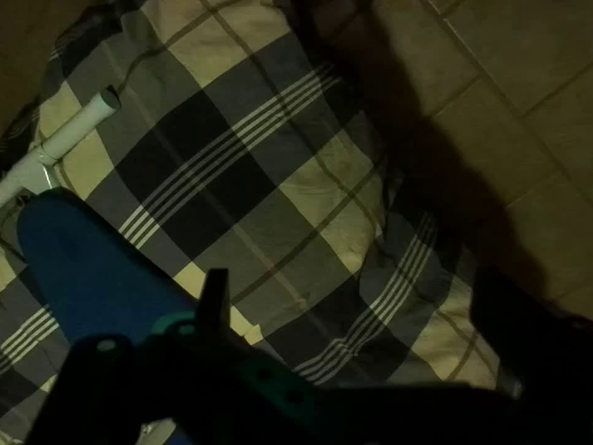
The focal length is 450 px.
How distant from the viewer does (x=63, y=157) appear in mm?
595

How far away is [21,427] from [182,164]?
597 millimetres

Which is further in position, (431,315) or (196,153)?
(431,315)

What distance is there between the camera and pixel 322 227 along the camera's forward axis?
1.794 ft

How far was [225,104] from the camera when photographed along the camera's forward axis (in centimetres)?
51.6

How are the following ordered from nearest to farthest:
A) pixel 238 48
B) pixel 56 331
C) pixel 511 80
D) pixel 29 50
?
1. pixel 238 48
2. pixel 56 331
3. pixel 511 80
4. pixel 29 50

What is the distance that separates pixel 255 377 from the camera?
9.0 centimetres

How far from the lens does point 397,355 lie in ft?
2.029

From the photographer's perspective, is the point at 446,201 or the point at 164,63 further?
the point at 446,201

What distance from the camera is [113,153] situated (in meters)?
0.562

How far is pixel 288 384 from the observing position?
0.088 metres

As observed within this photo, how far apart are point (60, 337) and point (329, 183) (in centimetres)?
47.5

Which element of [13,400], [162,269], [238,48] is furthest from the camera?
[13,400]

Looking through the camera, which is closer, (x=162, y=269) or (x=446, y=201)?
(x=162, y=269)

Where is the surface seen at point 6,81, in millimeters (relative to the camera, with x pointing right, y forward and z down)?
(-804, 1214, -392)

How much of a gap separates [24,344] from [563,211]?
0.999 m

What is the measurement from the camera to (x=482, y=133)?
2.905 feet

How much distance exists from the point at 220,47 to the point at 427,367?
49.3cm

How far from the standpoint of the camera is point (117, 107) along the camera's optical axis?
54.3cm

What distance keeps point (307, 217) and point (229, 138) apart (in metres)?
0.131

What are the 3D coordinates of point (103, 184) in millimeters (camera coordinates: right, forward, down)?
(-252, 577, -50)

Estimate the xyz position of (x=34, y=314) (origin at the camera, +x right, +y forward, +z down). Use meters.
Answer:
(-0.398, 0.664, 0.140)
